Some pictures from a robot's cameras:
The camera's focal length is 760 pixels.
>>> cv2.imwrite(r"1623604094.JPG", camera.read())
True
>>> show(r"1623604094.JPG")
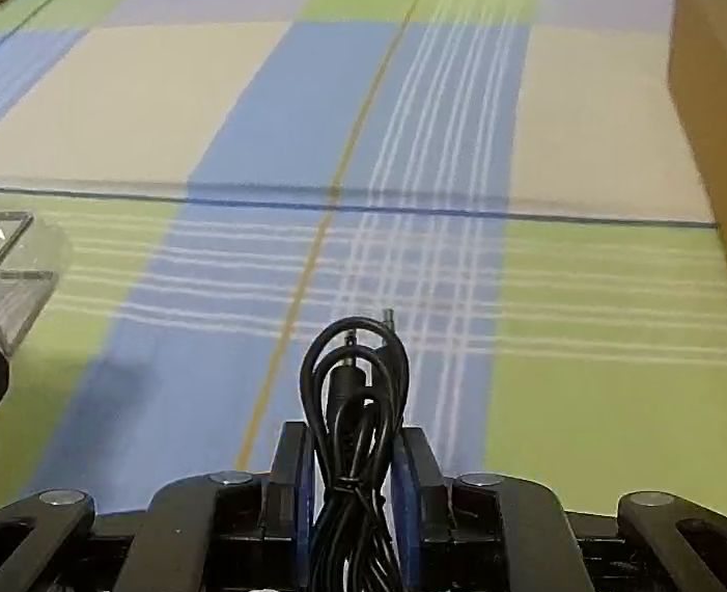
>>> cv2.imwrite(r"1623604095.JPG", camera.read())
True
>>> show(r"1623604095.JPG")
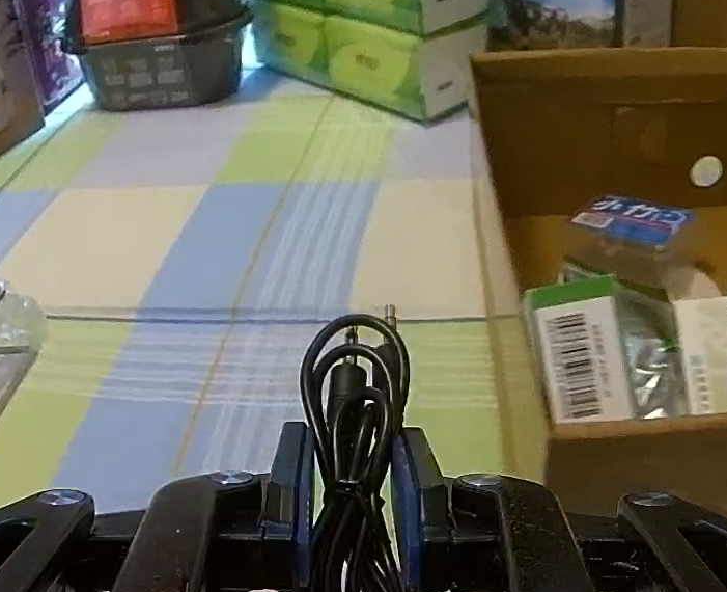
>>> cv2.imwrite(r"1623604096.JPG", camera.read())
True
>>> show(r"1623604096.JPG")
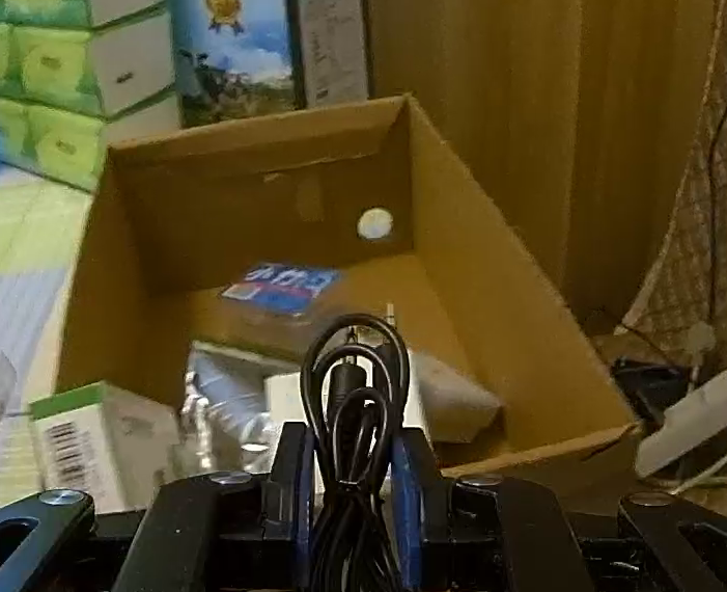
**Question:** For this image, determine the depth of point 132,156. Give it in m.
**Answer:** roughly 0.50 m

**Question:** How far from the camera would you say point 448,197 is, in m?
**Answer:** roughly 0.47 m

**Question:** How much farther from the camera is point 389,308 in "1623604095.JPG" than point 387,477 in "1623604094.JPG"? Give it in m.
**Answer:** 0.37 m

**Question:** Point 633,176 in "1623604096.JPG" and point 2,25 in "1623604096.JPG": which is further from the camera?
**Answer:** point 633,176 in "1623604096.JPG"

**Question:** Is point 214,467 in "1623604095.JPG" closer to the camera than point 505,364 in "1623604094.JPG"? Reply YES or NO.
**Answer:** NO

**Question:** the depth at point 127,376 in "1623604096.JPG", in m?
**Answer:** roughly 0.43 m

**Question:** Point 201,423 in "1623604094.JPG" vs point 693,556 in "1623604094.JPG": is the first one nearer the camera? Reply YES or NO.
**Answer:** NO

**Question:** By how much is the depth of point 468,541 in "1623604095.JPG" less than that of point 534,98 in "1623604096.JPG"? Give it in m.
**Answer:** 0.82 m

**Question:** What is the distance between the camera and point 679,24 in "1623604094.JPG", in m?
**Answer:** roughly 0.34 m

